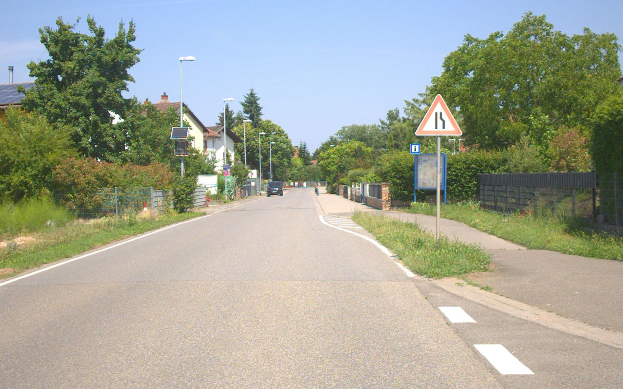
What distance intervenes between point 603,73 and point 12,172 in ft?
104

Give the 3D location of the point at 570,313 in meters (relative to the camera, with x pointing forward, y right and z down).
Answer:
(12.45, 2.93, 1.37)

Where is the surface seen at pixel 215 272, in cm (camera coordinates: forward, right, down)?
(1766, -149, 130)

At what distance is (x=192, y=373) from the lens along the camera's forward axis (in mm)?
8731

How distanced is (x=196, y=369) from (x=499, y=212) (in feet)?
113

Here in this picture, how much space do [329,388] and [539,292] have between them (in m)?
7.10

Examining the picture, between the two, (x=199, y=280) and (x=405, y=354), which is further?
(x=199, y=280)

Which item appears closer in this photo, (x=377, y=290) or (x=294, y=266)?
(x=377, y=290)

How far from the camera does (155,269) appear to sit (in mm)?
18577

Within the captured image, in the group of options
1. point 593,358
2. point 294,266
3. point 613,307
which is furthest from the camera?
point 294,266

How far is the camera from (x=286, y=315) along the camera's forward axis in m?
12.3

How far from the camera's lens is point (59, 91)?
54.9 m

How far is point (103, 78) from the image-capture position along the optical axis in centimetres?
5511

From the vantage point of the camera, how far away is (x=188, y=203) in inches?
2030

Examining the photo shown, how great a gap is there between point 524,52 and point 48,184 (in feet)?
77.0

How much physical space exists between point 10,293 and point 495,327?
740 centimetres

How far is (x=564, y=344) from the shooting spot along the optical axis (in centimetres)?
1025

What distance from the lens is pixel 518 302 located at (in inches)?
532

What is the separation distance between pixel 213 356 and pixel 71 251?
14.5 meters

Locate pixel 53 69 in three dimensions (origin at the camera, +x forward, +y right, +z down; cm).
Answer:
(5593, -1289, -604)

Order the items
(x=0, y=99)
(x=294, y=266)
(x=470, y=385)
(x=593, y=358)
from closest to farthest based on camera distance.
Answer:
(x=470, y=385)
(x=593, y=358)
(x=294, y=266)
(x=0, y=99)

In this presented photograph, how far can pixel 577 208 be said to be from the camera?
3107 centimetres

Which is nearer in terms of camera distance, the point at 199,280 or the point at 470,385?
the point at 470,385
